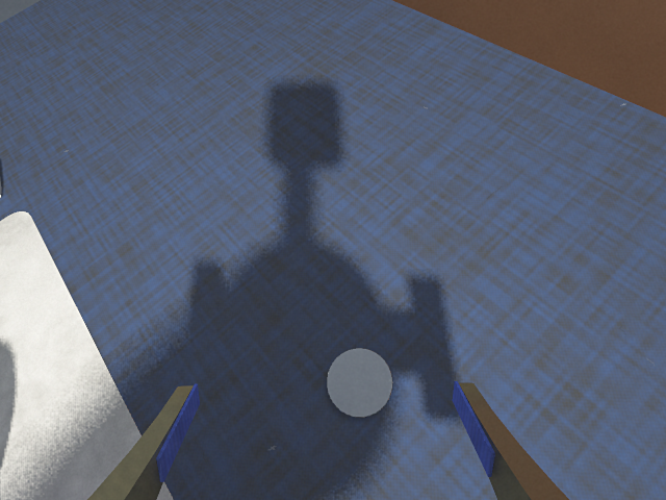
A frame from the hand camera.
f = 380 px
<question>From where this photo was taken, how far away is the coin near [359, 382], in cm? Leave out the unit.</question>
<answer>13.7</answer>
<question>From where this photo was taken, how far away is the spot at pixel [414, 160], in cm? Leave out the unit.</question>
<answer>18.3</answer>
<question>From where this photo was taken, how far away is the spot at pixel [291, 84], in cm? Leave out the unit.</question>
<answer>22.4</answer>
<question>From where this photo was taken, how far away is the spot at pixel [190, 30], in cm? Leave out the unit.</question>
<answer>27.0</answer>
<question>From where this photo was taken, how far away is the spot at pixel [635, 209], in cm? Leave out the unit.</question>
<answer>15.3</answer>
